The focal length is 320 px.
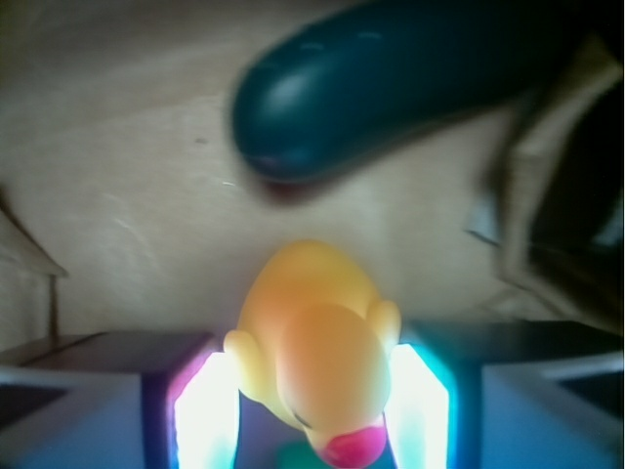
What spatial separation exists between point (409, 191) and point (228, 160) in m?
0.045

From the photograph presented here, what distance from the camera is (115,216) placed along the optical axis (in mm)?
72

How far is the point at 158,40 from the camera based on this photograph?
6.9 cm

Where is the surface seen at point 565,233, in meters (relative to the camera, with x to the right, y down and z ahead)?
(0.071, -0.002, 0.080)

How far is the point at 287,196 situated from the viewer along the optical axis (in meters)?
0.076

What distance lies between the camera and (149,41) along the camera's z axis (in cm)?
6.8

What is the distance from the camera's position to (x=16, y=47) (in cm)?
6.3

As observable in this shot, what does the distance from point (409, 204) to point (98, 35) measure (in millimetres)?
82

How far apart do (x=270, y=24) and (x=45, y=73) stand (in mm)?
53

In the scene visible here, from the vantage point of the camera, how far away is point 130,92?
70 mm

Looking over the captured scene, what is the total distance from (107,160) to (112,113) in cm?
1.1

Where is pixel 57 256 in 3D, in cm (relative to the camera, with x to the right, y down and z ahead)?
(-5.5, 0.4, 7.0)

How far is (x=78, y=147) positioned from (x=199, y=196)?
3.0 centimetres

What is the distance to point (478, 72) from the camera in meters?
0.066

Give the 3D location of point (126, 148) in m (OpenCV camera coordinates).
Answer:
(-0.039, -0.021, 0.071)

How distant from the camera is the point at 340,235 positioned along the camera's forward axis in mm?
78

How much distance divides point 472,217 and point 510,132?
1.02 inches

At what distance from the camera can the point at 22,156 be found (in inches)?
2.70
